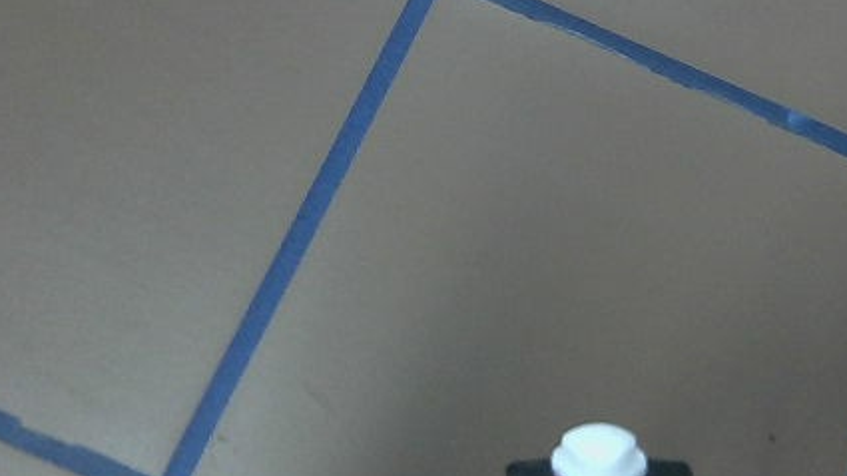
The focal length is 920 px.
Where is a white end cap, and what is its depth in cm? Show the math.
Position in the image: (596, 463)
Edges: (553, 459), (646, 459)
Span in pixels = 646 - 553 = 93 px
Actual span ≈ 1.4 cm
Depth = focal length · actual span / span in pixels = 920 · 1.4 / 93 = 13.8 cm
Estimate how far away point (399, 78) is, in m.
0.38
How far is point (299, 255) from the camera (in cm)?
36.6
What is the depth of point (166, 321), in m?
0.36
